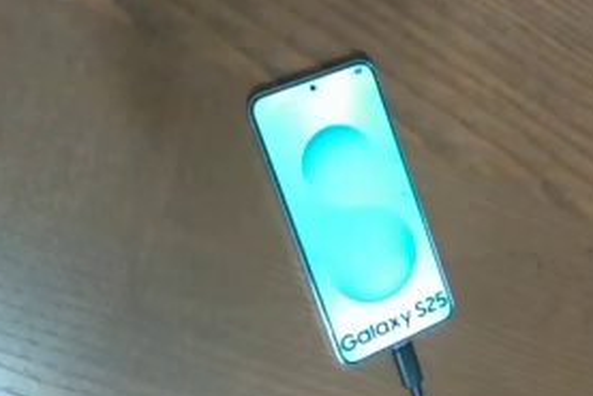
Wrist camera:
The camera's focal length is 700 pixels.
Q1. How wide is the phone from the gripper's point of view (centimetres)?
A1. 6.8 cm

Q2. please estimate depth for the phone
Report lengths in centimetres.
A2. 34.8 cm

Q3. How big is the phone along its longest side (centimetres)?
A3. 14.6 cm

